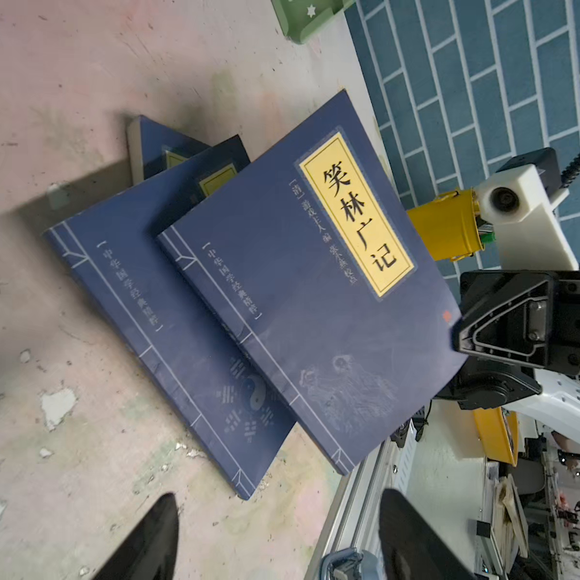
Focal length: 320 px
To align with the gripper, the yellow label @ [330, 167] must be shifted in the image frame to the left.
From the camera's view, the navy book @ [301, 254] is located, with respect to the hand, on the right.
